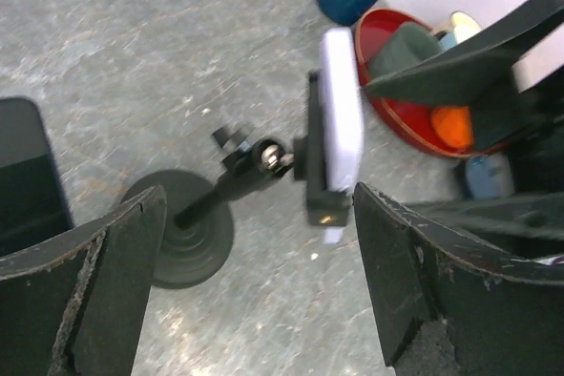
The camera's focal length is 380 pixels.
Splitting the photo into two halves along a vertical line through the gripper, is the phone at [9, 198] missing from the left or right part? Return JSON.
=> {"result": "right"}
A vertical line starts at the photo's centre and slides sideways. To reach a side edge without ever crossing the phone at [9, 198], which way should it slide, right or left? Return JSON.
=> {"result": "right"}
